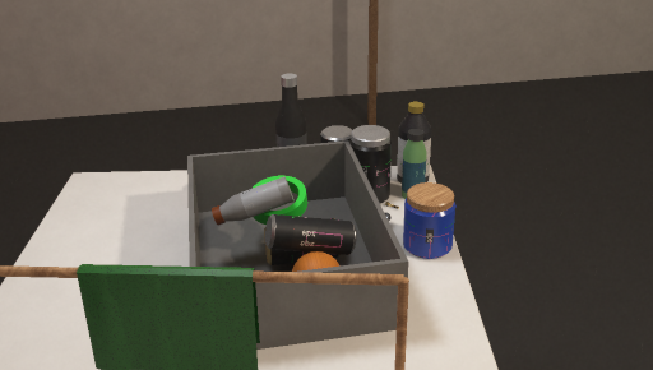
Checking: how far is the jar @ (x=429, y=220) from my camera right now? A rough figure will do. approximately 1149 mm
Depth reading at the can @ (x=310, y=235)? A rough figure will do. approximately 1062 mm
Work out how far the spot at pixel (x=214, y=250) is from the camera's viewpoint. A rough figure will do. approximately 1219 mm
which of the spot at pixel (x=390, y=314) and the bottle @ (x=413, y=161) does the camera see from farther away the bottle @ (x=413, y=161)
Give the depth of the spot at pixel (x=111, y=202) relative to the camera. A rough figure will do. approximately 1375 mm
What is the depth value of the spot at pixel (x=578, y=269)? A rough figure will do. approximately 2575 mm
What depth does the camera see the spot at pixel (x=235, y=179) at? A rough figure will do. approximately 1311 mm
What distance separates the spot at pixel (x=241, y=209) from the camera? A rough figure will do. approximately 1123 mm
